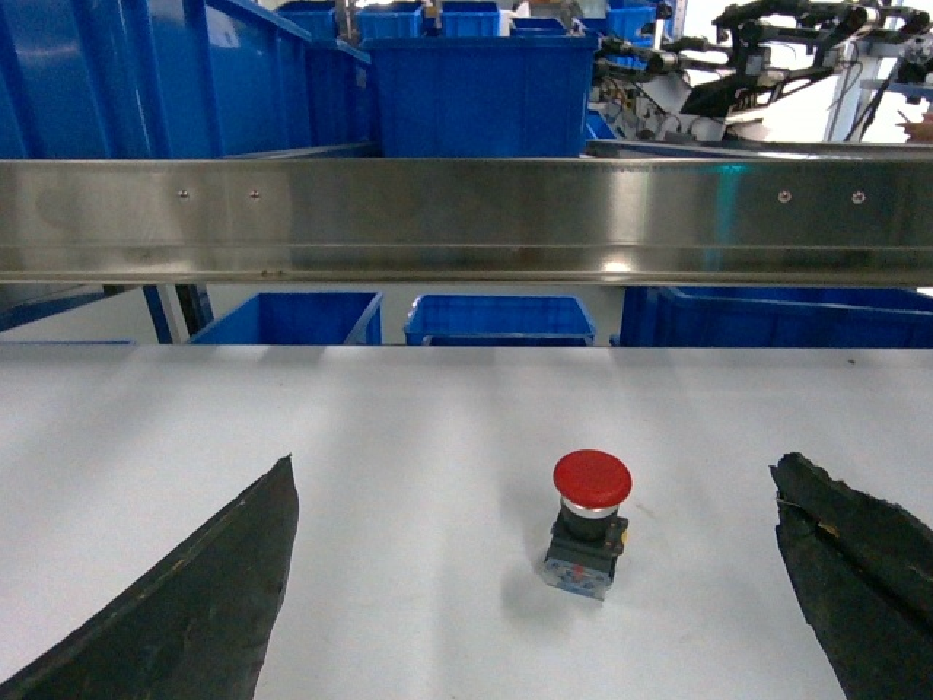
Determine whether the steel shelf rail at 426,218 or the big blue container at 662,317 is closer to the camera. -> That's the steel shelf rail.
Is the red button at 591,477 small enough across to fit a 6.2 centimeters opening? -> Yes.
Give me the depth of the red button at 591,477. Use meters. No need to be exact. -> I'd estimate 0.29 meters.
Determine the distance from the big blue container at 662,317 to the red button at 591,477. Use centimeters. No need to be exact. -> About 59 centimeters apart.
